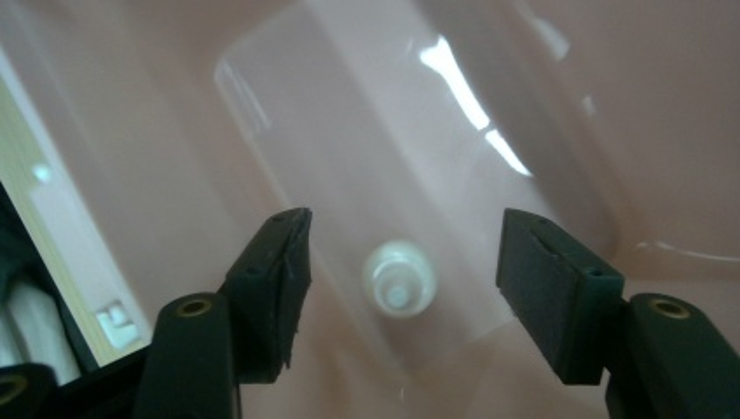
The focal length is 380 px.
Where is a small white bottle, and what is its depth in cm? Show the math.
Pixel: (398, 278)
Edges: (373, 253), (426, 306)
Size in the image = √((426 − 373)² + (306 − 253)²) = 75 px
Actual size ≈ 3.9 cm
Depth = focal length × actual size ÷ size in the image = 380 × 3.9 ÷ 75 = 19.8 cm
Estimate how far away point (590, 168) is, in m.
0.190
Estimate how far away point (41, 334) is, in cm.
30.4
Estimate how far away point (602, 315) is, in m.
0.069
